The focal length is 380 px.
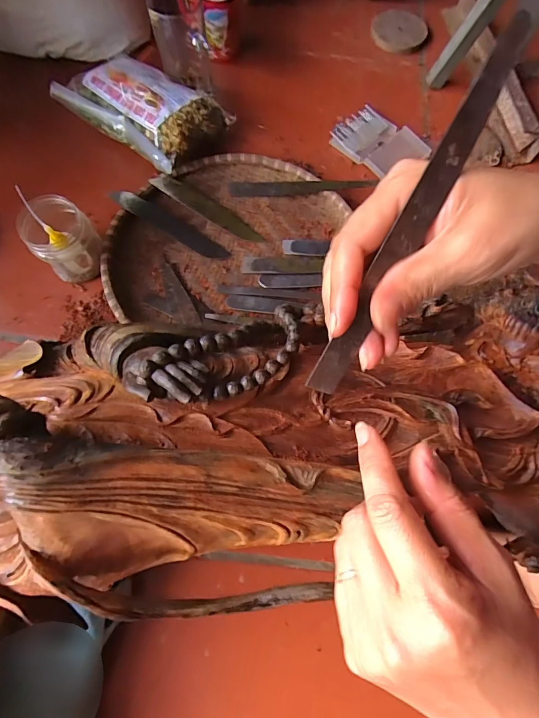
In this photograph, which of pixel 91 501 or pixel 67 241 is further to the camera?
pixel 67 241

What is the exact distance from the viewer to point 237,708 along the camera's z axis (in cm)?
38.7

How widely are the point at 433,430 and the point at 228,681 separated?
37.1 centimetres

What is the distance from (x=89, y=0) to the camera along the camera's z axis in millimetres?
601

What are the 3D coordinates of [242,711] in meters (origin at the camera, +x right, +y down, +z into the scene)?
(-0.028, 0.369, 0.387)

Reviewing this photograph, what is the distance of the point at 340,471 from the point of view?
0.218 m

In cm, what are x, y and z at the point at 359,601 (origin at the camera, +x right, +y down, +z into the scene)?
(3.9, 10.5, 16.1)

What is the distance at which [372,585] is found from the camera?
15.2cm

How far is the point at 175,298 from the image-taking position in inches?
19.38

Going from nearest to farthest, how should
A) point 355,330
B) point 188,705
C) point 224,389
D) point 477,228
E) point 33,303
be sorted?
point 477,228 → point 355,330 → point 224,389 → point 188,705 → point 33,303

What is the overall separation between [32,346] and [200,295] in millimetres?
257

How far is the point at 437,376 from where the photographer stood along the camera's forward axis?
10.92 inches

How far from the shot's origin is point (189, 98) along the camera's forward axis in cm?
54.0

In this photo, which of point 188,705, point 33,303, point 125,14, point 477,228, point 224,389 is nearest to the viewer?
point 477,228

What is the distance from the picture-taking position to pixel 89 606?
0.175 meters

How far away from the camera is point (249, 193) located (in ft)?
1.852

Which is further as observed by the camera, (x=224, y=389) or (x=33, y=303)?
(x=33, y=303)

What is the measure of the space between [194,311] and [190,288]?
0.041m

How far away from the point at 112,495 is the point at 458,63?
0.794 m

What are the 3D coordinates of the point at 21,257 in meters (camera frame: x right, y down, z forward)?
(-0.339, -0.139, 0.517)

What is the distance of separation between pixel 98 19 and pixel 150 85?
20.8 centimetres

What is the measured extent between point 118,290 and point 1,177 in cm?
29.3

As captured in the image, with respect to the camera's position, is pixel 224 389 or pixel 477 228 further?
pixel 224 389
